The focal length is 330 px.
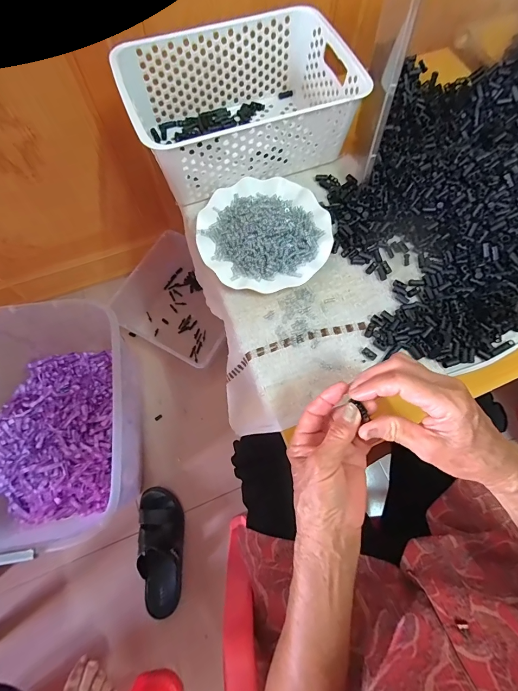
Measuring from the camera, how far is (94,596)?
75.4cm

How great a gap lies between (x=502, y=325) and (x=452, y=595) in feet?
1.026

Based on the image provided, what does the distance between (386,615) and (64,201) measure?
87.1cm

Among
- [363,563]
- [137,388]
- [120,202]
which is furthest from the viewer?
[137,388]

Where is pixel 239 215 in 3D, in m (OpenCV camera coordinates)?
(-0.026, -0.177, 0.447)

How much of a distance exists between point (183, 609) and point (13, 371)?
2.361 ft

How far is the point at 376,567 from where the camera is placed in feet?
1.234

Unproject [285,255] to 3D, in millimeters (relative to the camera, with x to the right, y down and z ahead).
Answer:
(36, -120, 434)

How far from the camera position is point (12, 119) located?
0.533 metres

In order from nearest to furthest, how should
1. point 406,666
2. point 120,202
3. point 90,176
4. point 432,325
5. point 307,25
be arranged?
point 406,666, point 432,325, point 307,25, point 90,176, point 120,202

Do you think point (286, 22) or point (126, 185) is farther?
point (126, 185)

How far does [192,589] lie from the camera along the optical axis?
77.1cm

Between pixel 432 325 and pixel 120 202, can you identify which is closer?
pixel 432 325

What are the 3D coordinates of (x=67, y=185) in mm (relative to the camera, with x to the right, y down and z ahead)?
(-391, -327, 670)

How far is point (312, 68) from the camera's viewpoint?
0.512 meters

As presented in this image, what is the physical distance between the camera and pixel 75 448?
0.749m

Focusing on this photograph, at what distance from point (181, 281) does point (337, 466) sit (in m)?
0.805

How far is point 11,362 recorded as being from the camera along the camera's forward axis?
0.868 meters

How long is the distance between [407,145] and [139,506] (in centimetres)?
90.6

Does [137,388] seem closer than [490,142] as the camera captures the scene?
No

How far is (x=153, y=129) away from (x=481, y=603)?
71.5cm

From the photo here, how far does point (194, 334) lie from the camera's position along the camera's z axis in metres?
0.943

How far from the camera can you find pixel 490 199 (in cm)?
43.0
